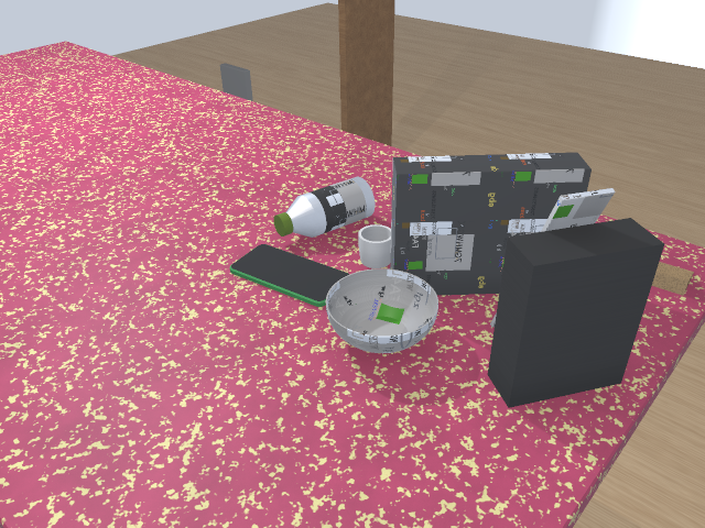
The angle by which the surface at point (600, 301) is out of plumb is 0 deg.
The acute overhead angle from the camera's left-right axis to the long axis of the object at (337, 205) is 36 deg.
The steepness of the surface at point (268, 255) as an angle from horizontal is 0 deg.
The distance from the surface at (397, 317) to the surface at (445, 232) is 11 cm.
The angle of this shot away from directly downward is 56 deg.
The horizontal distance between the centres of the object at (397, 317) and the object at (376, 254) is 15 cm.
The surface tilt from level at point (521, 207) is 90 deg.
